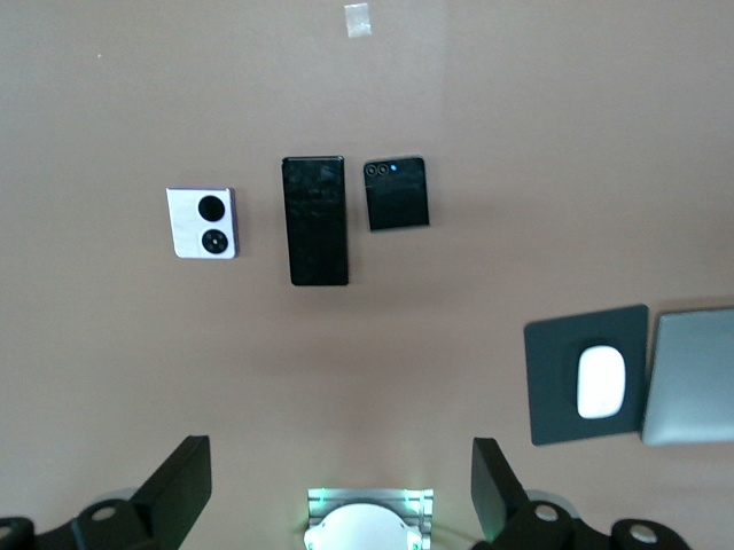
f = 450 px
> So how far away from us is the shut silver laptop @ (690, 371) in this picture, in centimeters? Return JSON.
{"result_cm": 60}
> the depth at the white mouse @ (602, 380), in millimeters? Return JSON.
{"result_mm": 595}
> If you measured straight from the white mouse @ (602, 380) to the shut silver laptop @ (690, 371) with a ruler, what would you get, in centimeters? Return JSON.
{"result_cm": 12}
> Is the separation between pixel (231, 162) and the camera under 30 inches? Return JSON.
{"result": true}
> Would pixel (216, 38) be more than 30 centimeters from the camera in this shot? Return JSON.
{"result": true}
